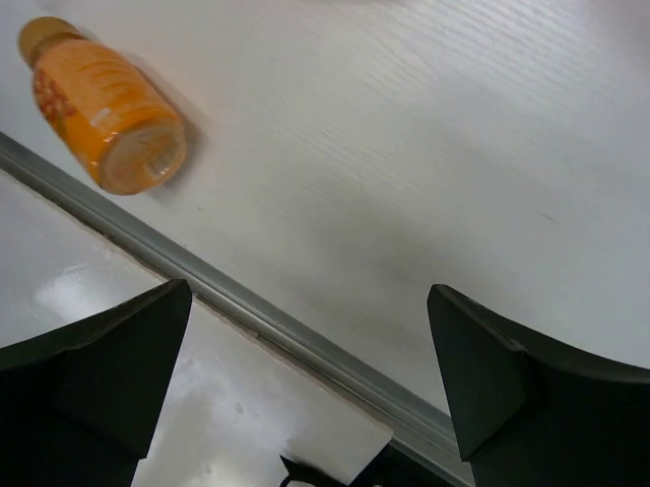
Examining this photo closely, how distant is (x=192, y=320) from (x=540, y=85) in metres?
0.29

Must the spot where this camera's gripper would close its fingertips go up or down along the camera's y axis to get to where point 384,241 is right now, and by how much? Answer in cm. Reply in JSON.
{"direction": "up", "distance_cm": 2.2}

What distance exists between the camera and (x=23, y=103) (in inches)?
12.36

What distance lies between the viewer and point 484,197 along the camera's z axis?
9.41 inches

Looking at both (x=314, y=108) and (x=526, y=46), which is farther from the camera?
(x=314, y=108)

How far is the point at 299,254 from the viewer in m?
0.29

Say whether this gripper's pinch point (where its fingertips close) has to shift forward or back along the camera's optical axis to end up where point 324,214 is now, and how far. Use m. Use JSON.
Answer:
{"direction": "forward", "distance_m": 0.122}

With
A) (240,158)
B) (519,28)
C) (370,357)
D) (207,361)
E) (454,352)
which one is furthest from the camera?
(207,361)

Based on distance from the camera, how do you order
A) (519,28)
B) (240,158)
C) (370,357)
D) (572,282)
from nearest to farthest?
1. (519,28)
2. (572,282)
3. (240,158)
4. (370,357)

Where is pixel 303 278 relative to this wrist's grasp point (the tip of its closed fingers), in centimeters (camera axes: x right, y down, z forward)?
(-1.0, 0.5, 14.3)

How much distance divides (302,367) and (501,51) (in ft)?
0.82

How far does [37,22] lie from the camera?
0.25 metres

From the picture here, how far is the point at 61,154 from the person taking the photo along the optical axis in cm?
31.9

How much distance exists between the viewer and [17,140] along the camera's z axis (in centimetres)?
32.7

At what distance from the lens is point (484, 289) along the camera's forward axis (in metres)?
0.26

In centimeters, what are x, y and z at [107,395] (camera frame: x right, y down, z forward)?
(-5.2, 3.5, 9.5)

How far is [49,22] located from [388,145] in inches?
9.06

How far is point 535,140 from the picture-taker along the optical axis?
22.2 centimetres

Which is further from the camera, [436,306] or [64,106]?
[64,106]

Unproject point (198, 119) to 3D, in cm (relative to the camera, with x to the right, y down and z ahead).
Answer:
(-8.8, -9.1, 27.6)

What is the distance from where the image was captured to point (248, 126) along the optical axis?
10.52 inches

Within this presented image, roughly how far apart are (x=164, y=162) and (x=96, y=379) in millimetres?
196

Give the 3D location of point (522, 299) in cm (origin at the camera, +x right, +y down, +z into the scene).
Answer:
(12.6, 3.2, 25.2)

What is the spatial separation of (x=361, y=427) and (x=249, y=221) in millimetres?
182

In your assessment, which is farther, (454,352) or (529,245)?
(529,245)

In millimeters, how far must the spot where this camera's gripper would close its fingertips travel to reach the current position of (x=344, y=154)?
132

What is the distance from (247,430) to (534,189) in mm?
295
